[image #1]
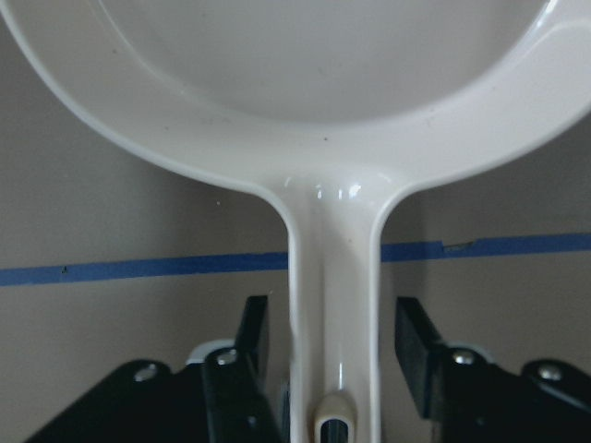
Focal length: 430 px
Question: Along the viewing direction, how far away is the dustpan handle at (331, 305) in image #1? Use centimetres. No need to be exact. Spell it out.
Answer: Sixteen centimetres

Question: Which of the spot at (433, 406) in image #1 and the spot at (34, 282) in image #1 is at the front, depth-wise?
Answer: The spot at (433, 406) in image #1

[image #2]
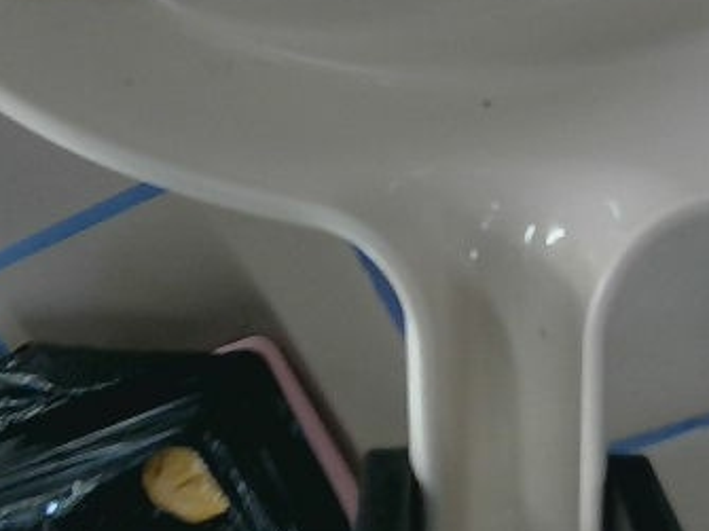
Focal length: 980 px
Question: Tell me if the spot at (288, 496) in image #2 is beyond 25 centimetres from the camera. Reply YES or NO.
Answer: YES

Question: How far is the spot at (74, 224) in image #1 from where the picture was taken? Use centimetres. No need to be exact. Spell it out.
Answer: Twenty-one centimetres

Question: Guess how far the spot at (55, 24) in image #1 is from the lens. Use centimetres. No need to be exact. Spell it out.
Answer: Fifteen centimetres

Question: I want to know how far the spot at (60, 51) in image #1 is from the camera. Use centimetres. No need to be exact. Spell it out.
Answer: Fourteen centimetres

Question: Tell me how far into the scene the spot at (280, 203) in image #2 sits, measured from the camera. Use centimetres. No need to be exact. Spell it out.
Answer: Sixteen centimetres

